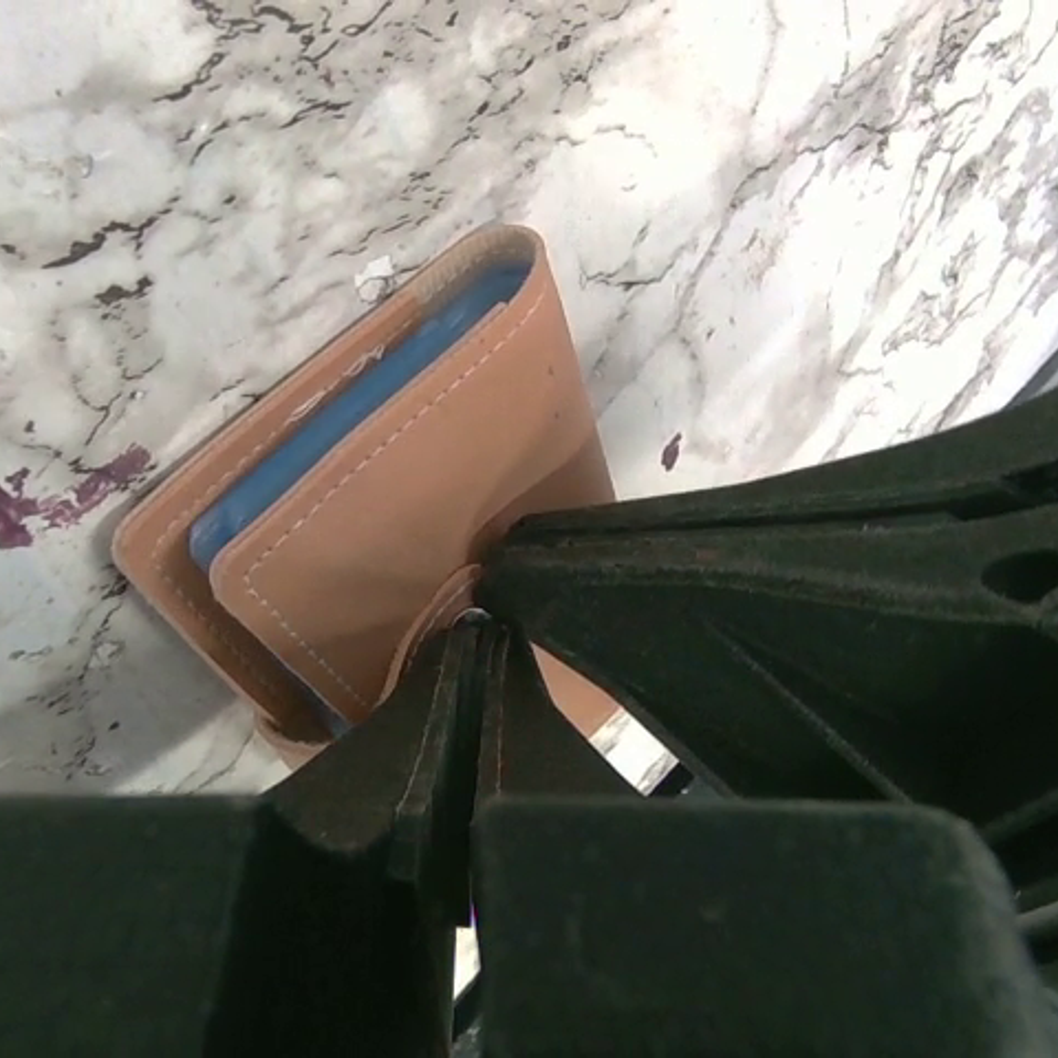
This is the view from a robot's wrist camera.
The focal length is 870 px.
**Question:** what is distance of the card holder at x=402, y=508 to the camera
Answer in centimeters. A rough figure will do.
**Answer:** It's 13cm away.

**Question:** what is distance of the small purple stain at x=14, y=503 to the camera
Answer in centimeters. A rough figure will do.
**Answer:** It's 10cm away.

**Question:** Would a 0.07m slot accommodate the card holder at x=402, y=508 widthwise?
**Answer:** Yes

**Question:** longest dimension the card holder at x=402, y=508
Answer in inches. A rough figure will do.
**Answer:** close to 3in

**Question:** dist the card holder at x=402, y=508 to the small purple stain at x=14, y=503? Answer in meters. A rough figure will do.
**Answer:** About 0.05m, straight-line.

